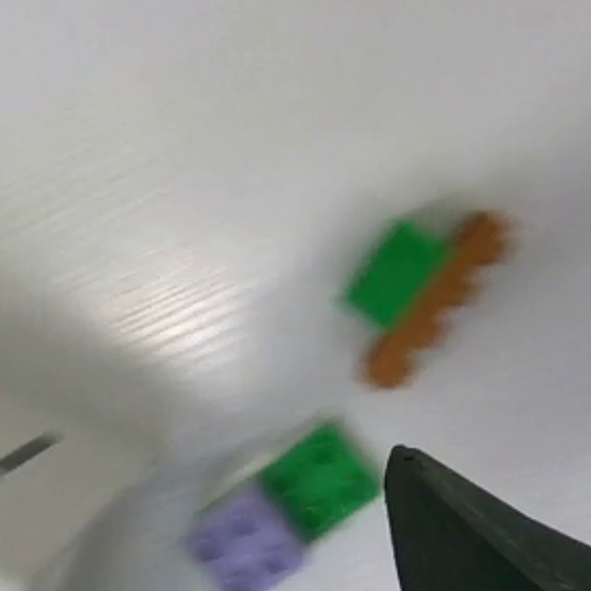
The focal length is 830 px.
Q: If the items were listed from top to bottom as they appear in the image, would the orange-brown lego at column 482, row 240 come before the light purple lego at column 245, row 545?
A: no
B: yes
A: B
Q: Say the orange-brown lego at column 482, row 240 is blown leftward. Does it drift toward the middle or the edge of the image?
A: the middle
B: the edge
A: A
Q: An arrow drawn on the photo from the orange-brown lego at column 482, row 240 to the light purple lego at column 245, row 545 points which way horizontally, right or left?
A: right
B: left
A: B
